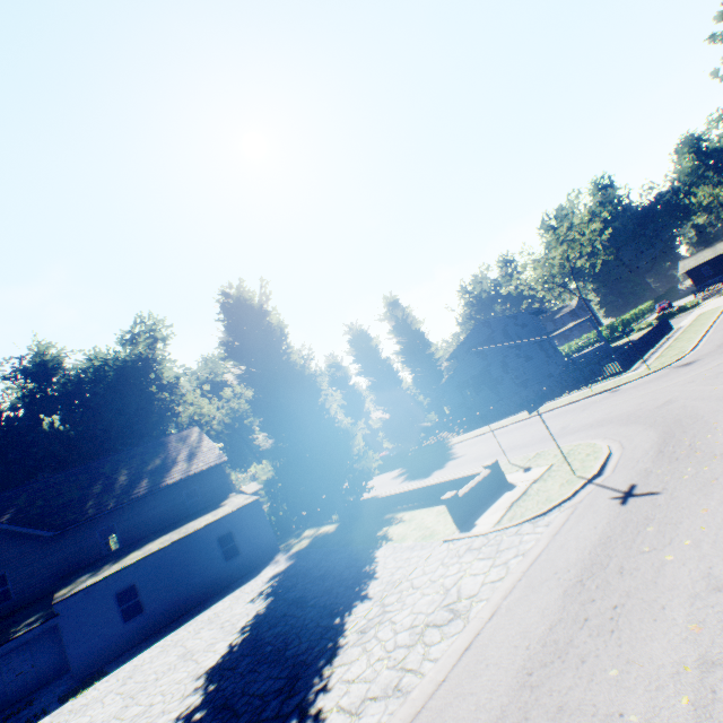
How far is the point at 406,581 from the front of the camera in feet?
31.0

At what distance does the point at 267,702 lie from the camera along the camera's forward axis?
7.25m

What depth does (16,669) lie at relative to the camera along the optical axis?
18.3 metres

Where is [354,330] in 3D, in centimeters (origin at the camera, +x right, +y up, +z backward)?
(-83, 350, -4078)

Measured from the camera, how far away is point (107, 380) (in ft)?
136

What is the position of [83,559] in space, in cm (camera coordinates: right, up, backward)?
(-1632, -1162, -2119)

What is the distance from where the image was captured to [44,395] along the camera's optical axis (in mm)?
36219

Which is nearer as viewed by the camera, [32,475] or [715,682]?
[715,682]

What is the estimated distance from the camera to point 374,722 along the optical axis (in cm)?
530

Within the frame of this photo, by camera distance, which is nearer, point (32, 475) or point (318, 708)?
point (318, 708)

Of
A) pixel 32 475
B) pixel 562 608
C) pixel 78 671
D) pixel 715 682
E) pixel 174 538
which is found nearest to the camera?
pixel 715 682

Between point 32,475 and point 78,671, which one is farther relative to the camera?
point 32,475

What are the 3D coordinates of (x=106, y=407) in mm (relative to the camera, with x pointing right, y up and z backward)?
(-26073, -4683, -37000)

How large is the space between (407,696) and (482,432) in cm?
2407

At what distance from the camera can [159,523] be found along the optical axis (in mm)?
23766

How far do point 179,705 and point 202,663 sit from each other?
1.93m

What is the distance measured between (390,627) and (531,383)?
30.4 metres

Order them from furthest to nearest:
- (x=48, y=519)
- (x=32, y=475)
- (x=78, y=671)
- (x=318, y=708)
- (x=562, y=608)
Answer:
(x=32, y=475), (x=48, y=519), (x=78, y=671), (x=318, y=708), (x=562, y=608)

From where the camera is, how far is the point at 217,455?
91.0 feet

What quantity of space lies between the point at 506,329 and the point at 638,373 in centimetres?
2391

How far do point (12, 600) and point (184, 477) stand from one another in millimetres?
9801

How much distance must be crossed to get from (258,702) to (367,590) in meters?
3.59

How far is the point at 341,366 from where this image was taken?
69125 mm
